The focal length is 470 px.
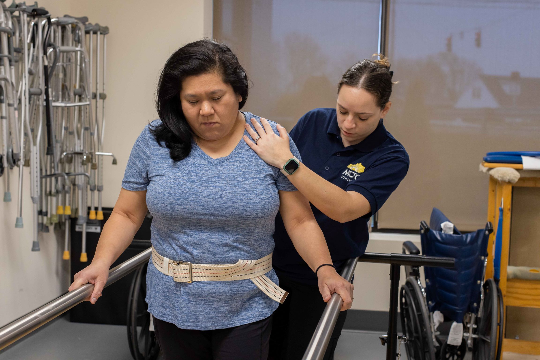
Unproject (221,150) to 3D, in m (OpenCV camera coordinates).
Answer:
(-0.12, -0.07, 1.12)

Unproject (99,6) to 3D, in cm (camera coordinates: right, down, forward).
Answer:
(-114, -115, 314)

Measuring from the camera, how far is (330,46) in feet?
10.6

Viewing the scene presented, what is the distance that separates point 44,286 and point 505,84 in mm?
3325

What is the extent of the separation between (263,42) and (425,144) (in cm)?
132

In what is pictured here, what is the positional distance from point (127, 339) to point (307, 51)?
2196mm

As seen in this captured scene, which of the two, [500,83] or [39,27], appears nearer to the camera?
[39,27]

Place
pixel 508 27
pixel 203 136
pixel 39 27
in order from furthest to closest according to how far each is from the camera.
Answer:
pixel 508 27 > pixel 39 27 > pixel 203 136

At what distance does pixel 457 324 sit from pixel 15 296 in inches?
98.8

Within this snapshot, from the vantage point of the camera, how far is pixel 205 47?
106cm

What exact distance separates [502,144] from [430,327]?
159 cm

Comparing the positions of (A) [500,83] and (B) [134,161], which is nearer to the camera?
(B) [134,161]

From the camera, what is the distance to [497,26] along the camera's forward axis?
3.12 m

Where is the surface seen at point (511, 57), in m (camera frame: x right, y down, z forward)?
(1.60, -0.82, 3.12)

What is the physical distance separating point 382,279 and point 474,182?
91 cm

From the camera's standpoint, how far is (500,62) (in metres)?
3.14

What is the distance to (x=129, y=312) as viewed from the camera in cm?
262

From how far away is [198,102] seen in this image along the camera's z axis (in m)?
1.06

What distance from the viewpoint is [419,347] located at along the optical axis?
2.32 m

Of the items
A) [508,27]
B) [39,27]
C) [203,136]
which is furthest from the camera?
[508,27]

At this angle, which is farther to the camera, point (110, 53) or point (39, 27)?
point (110, 53)

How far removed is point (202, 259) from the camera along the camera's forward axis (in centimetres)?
106

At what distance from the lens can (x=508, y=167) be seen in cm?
256
